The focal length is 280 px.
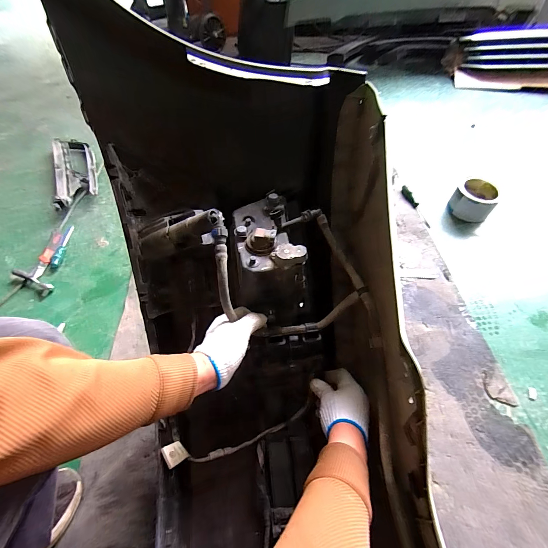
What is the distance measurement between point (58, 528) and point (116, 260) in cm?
64.0

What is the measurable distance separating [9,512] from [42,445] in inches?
5.11

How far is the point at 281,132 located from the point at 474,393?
27.85 inches

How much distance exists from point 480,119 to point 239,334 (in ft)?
5.17

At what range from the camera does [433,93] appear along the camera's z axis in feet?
4.87

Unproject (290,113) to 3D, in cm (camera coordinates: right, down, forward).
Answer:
(3.0, -29.5, 50.5)

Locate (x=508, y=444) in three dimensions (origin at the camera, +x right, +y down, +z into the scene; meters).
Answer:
(0.479, 0.348, 0.563)

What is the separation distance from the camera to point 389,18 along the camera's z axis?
1.48 m

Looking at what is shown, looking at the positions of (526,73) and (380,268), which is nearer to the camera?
(380,268)

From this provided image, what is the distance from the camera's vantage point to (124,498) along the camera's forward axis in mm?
522

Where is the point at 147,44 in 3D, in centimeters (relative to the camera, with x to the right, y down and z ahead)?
(-18.6, -33.9, 40.6)

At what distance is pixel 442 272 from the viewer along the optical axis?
81.4 centimetres

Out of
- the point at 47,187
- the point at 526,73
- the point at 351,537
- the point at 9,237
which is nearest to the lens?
the point at 351,537

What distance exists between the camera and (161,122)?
21.37 inches

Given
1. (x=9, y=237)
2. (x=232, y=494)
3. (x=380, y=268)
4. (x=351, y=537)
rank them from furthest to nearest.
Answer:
(x=9, y=237)
(x=232, y=494)
(x=380, y=268)
(x=351, y=537)

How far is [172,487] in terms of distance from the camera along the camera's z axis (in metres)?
0.47

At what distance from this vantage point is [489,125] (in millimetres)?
1283

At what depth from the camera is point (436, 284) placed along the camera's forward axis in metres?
0.79

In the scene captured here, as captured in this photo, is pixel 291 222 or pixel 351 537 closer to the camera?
pixel 351 537

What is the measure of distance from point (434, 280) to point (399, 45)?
1.72 m

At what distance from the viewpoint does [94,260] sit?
88.0cm

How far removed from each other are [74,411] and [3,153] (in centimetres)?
154.3
